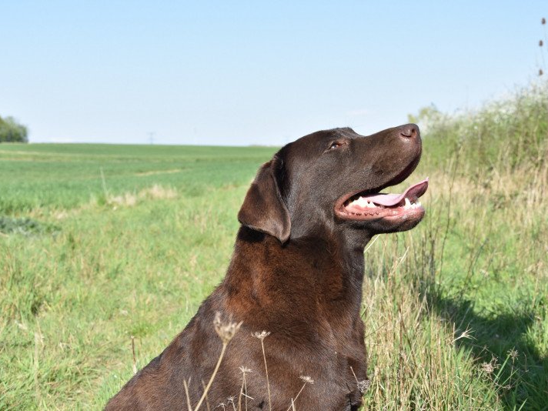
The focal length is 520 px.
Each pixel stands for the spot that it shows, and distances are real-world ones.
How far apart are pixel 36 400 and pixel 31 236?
5.25m

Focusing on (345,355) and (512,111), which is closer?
(345,355)

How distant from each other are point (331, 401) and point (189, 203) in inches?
477

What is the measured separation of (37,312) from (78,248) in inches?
75.7

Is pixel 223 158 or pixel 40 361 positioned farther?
pixel 223 158

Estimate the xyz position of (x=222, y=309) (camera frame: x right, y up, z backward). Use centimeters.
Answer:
(-26, -52, -259)

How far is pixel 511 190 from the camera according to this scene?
801cm

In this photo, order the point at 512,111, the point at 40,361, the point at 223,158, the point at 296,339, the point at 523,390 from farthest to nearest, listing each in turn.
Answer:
the point at 223,158, the point at 512,111, the point at 40,361, the point at 523,390, the point at 296,339

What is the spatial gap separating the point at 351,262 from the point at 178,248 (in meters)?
5.51

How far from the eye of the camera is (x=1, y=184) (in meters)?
24.7

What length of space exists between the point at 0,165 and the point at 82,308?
43.9 meters

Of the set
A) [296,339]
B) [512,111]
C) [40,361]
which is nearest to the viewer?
[296,339]

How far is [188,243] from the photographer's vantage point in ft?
27.8

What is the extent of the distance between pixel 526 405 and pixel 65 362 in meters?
3.51

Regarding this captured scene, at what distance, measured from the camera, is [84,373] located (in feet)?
14.6

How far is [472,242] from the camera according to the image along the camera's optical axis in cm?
652

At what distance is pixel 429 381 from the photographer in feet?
9.79

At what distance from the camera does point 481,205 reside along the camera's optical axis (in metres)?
7.83

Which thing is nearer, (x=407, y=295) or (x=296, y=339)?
(x=296, y=339)

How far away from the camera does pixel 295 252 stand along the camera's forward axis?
8.94ft

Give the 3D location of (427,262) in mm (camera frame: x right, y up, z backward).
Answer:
(1305, -487, -4394)

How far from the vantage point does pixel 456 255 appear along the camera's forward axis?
668 centimetres

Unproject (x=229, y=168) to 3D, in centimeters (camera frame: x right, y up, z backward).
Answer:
(-386, 326, -4540)
